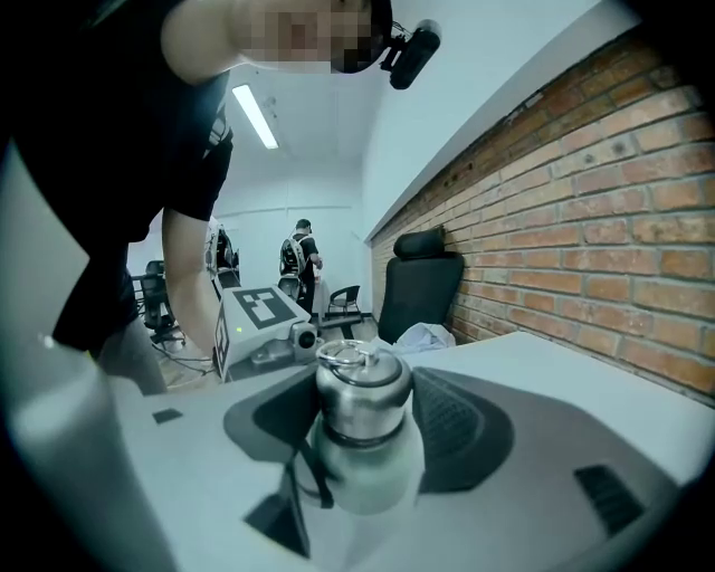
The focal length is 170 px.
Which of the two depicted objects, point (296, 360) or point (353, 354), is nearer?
point (353, 354)

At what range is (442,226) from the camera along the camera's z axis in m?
0.763

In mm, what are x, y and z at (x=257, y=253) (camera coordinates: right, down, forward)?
(-2015, -603, 2939)

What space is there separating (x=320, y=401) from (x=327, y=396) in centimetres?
1.3

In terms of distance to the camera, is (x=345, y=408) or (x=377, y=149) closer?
(x=345, y=408)

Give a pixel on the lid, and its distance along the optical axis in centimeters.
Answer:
[358, 394], 7.6 centimeters

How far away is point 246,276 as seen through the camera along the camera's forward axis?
116.40 inches

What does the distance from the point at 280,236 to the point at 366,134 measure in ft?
7.523

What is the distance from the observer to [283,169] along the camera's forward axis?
2.808 metres

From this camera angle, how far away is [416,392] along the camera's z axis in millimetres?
86

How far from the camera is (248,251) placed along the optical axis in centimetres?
291.6

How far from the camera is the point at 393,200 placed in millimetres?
1201

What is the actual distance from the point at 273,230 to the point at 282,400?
3485 mm

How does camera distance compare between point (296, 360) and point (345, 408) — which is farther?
point (296, 360)

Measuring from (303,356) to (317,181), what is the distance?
3.537m

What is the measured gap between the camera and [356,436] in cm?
7.9

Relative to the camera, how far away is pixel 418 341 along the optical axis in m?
0.526

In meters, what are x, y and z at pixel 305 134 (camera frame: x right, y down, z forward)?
(-0.931, -2.483, 2.181)
